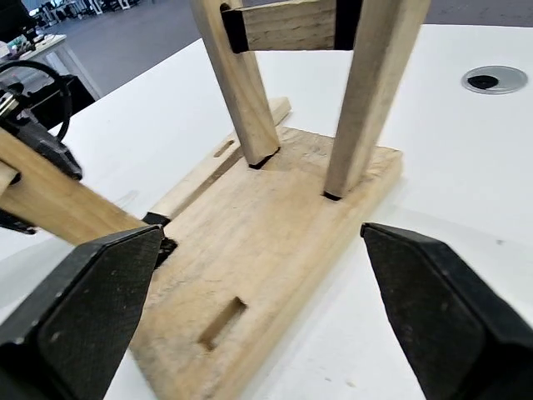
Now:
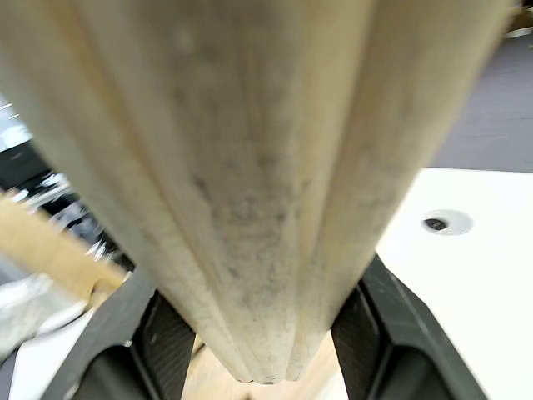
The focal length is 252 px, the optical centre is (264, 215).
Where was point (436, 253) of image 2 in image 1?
[485, 113]
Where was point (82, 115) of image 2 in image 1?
out of view
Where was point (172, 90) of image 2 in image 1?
out of view
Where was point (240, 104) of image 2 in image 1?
out of view
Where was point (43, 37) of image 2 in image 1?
out of view
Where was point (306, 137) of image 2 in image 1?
out of view
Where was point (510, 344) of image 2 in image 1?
out of view
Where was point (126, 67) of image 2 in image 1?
out of view
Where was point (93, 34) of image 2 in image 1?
out of view
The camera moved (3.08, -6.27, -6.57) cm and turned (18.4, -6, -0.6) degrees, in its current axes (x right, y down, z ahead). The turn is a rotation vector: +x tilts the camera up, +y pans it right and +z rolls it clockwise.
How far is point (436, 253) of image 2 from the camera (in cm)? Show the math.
In image 1: (485, 113)
Lens distortion: small
With the camera's turn undone = (485, 113) rotated by (-18.4, 6, 0.6) degrees = (517, 196)
Disparity in x = 517 - 436 = 81 px
Pixels from centre = 517 - 264 = 253 px
Depth = (focal length · move right - pixels from centre · move ahead) / disparity = (252 · 3.08 - 253 · (-6.57)) / 81 = (776.16 - (-1662.21)) / 81 = 2438.37 / 81 = 30.1 cm
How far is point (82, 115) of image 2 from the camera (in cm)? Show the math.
In image 1: out of view, so can't triangulate
Depth by eye ≈ 3.8 cm
